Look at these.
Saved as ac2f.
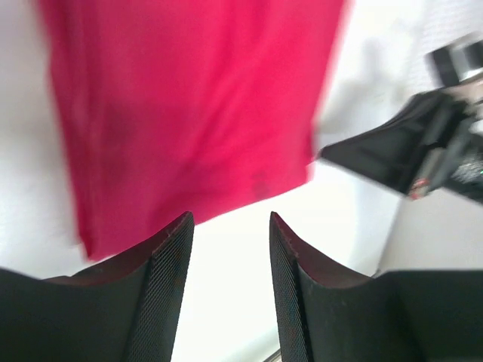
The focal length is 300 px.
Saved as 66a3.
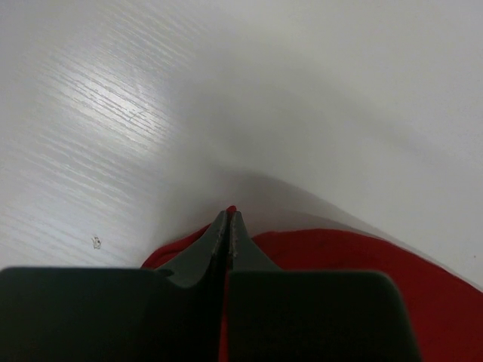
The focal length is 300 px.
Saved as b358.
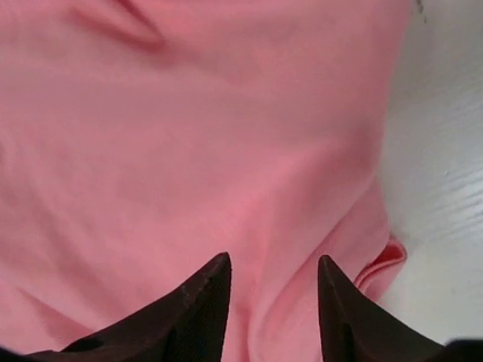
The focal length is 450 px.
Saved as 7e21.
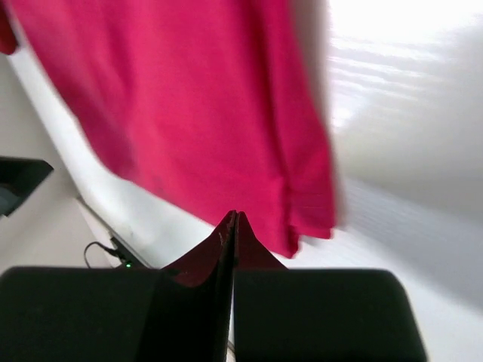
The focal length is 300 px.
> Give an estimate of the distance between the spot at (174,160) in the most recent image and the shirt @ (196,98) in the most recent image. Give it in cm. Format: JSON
{"value_cm": 7.0}
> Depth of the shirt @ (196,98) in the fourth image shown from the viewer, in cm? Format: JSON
{"value_cm": 16.8}
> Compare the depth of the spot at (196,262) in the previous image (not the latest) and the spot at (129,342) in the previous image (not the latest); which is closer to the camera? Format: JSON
{"value": "spot at (129,342) in the previous image (not the latest)"}
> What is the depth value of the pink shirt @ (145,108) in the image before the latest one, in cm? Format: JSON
{"value_cm": 21.2}
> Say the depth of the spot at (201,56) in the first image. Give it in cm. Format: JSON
{"value_cm": 20.5}
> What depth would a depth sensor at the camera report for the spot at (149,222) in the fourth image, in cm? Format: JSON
{"value_cm": 40.9}
